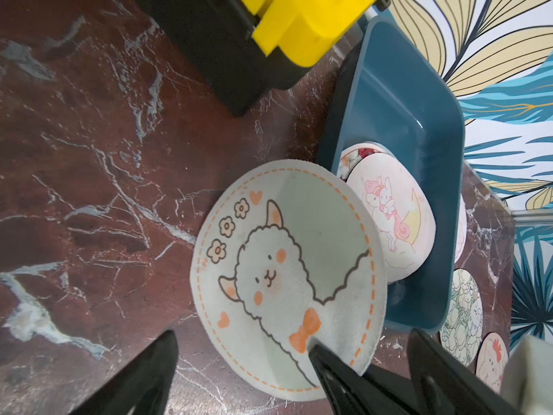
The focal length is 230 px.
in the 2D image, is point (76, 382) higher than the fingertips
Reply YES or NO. NO.
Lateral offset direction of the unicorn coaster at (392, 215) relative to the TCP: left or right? It's right for the unicorn coaster at (392, 215).
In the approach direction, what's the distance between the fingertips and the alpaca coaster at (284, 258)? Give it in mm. I'd say 79 millimeters.
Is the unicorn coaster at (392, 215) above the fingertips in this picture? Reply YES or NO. YES.
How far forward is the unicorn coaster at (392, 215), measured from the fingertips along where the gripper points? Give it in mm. Roughly 240 millimeters ahead of the tips.
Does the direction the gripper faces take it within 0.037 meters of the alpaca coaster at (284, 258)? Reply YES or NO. YES
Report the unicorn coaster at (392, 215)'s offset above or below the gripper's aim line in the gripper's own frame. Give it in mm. Go 80 millimeters down.
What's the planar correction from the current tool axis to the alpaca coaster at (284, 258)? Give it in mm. Move the gripper 6 millimeters left and 26 millimeters down.
